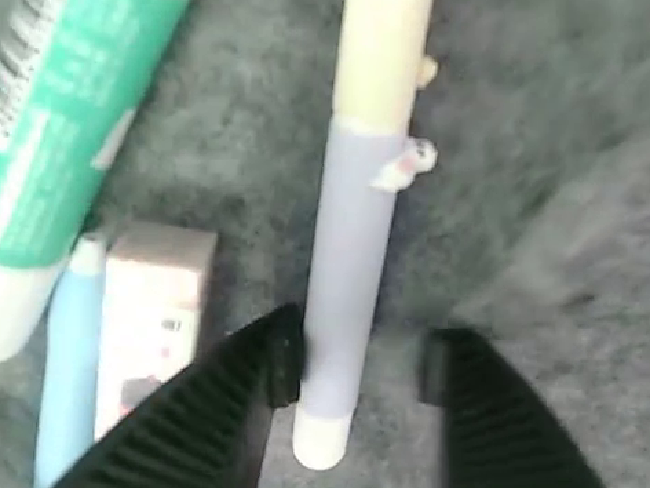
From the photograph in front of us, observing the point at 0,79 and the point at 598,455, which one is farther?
the point at 598,455

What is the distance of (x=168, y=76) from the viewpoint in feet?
0.36

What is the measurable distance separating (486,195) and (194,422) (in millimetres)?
65

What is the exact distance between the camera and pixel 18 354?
0.14 m

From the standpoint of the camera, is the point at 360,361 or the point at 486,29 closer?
the point at 486,29

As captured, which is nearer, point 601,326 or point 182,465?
point 182,465

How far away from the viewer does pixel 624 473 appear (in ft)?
0.47

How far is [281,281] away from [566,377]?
6.5 cm

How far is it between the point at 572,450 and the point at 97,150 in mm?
91

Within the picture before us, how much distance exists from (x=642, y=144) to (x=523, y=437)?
55 millimetres

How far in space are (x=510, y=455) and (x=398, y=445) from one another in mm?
60

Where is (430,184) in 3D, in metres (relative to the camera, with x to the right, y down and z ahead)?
(0.020, -0.011, 0.115)

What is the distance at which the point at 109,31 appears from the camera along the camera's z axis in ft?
0.32

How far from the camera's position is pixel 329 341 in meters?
0.12

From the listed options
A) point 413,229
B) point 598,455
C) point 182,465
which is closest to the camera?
point 182,465

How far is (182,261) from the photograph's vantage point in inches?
4.58

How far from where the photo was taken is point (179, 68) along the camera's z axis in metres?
0.11

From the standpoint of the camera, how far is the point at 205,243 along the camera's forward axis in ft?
0.40

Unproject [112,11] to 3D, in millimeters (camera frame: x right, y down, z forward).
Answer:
(-32, -35, 96)

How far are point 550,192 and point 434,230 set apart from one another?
22mm

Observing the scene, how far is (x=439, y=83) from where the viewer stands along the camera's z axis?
10.6cm

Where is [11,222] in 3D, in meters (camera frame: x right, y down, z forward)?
(-0.055, -0.004, 0.111)

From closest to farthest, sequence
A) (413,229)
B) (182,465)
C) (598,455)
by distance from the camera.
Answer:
(182,465) → (413,229) → (598,455)
